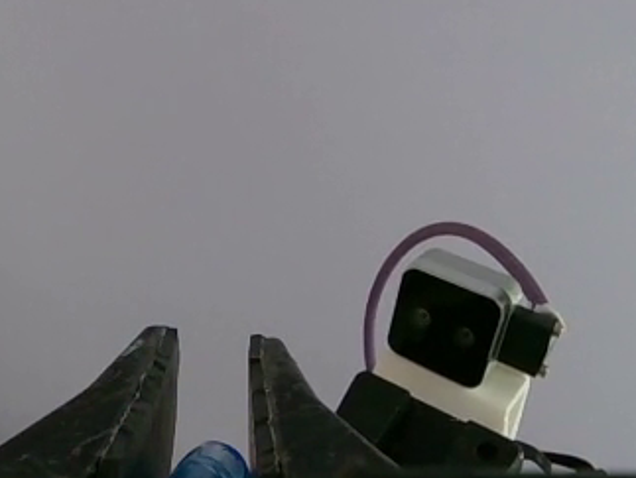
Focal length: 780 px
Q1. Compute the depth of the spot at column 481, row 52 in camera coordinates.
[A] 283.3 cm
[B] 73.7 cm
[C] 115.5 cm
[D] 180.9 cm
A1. B

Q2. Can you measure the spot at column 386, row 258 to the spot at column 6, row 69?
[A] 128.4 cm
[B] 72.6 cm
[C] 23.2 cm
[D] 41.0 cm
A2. D

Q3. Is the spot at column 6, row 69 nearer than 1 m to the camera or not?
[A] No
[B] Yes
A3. B

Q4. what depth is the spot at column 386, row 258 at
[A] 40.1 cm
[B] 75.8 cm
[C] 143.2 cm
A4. B

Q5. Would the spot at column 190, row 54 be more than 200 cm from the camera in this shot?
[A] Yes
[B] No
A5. B

